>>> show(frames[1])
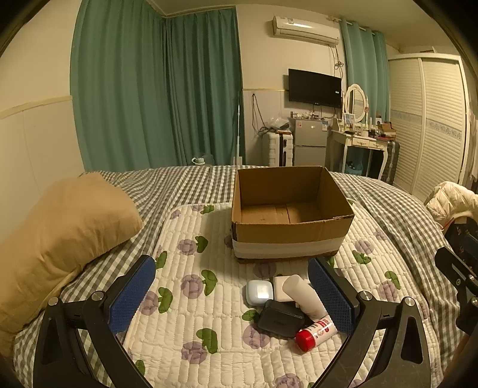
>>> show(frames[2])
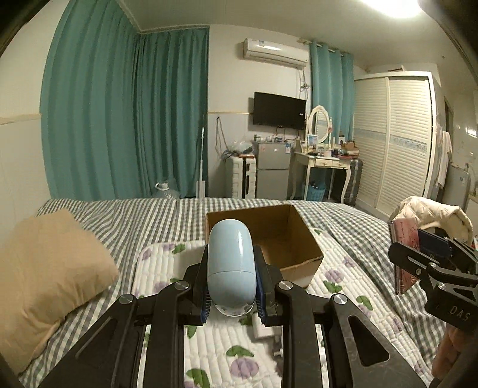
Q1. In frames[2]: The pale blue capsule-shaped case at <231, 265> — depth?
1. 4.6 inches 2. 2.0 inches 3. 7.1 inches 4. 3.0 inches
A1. 4

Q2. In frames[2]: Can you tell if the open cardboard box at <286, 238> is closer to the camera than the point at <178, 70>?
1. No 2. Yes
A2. 2

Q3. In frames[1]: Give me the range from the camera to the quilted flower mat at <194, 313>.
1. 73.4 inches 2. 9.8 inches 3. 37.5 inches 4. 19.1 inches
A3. 2

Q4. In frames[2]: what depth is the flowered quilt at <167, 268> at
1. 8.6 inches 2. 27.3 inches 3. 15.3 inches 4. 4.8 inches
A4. 3

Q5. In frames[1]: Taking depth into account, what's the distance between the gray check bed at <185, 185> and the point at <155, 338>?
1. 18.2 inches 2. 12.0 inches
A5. 1

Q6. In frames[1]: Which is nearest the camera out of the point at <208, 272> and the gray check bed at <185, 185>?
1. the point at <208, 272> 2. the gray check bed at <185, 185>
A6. 1

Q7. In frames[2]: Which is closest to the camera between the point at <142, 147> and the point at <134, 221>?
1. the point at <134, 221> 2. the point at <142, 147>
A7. 1

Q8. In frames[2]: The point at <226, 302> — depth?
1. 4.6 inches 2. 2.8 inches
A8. 2

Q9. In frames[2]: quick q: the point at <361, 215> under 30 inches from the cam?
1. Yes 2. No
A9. 1

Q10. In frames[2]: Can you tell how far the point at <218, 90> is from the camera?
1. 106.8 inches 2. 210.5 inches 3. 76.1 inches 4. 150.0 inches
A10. 3

